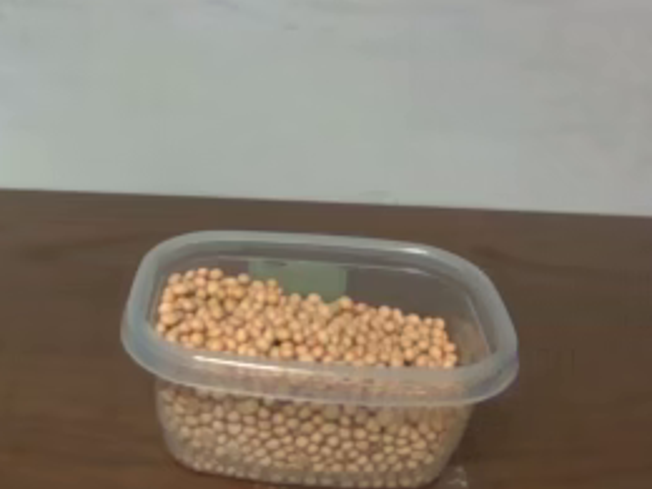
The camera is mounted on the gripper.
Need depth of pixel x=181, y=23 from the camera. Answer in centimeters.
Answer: Approx. 57.4 centimeters
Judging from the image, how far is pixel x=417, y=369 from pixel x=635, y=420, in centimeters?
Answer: Approx. 17.1 centimeters
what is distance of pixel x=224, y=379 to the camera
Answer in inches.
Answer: Approx. 12.0 inches
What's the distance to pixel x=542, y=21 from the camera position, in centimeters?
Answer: Approx. 60.3 centimeters
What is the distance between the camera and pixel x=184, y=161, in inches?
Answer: Approx. 24.3 inches
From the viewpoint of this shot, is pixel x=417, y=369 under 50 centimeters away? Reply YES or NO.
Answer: YES
